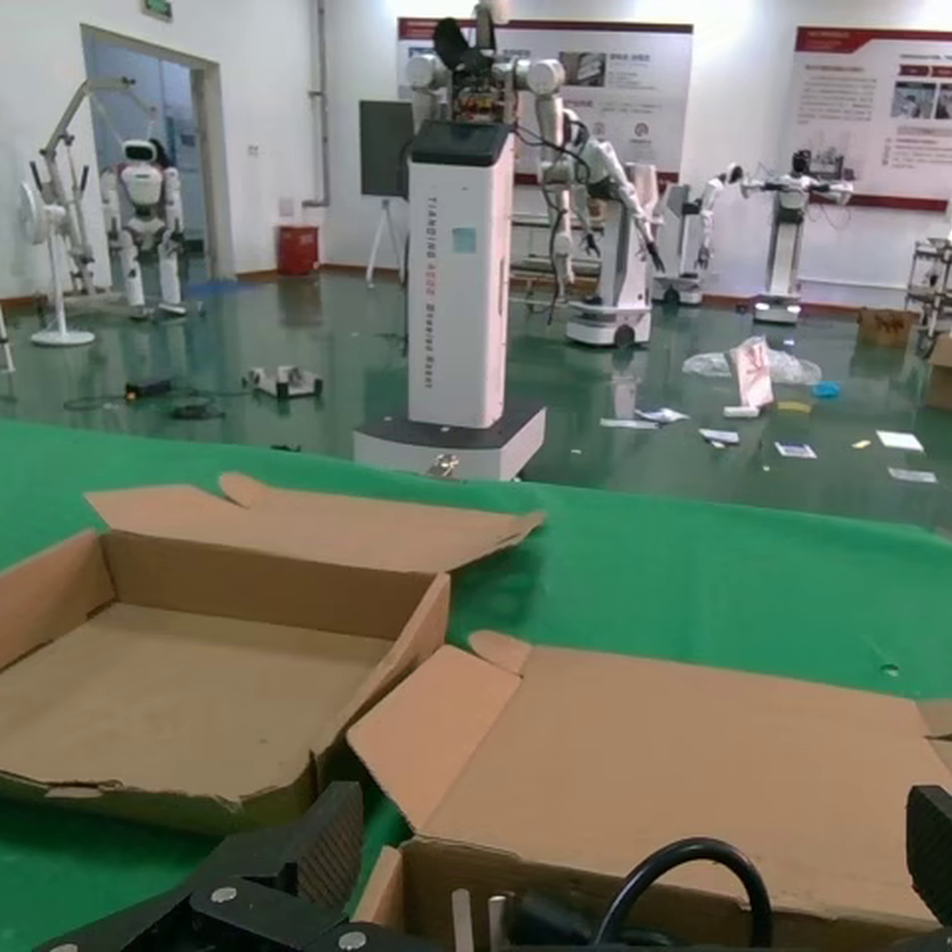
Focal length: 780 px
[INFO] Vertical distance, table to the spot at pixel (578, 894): 2.0 inches
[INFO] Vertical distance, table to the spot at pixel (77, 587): 1.0 inches
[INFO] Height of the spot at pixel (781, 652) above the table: 0.0 inches
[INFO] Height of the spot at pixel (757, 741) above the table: 0.8 inches
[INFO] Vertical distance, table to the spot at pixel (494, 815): 2.0 inches
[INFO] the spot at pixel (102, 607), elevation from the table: 0.0 inches
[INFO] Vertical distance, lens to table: 11.4 inches
